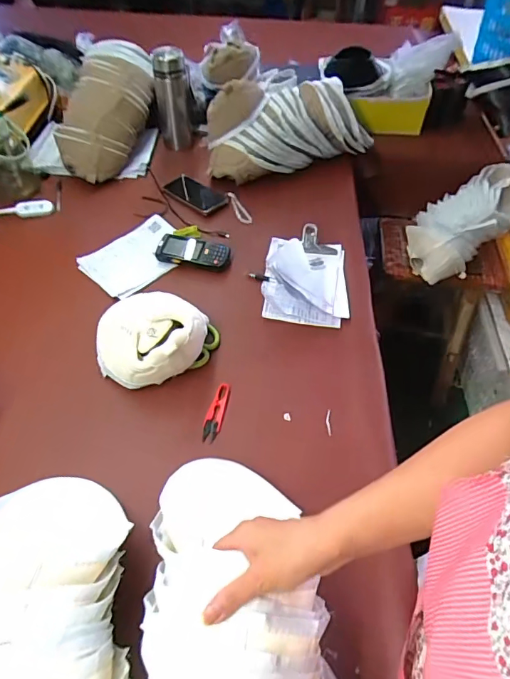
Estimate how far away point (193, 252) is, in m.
0.926
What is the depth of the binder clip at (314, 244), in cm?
95.1
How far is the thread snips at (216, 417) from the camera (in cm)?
72.1
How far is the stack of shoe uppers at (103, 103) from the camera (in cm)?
110.7
